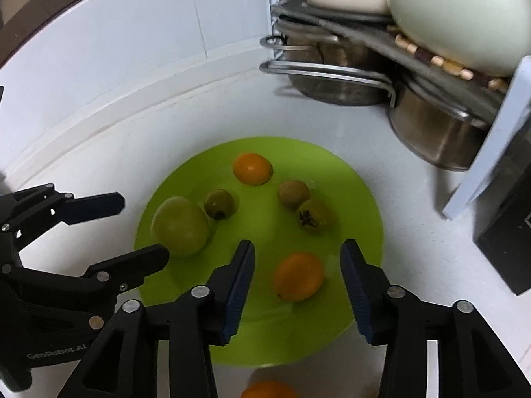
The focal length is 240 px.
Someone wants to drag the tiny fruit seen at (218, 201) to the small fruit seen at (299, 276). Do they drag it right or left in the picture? Right.
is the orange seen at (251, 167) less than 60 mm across Yep.
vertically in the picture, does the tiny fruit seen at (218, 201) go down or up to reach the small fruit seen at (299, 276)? Down.
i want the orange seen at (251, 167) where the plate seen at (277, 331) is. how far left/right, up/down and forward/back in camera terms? Right 29 mm, down 116 mm, back 78 mm.
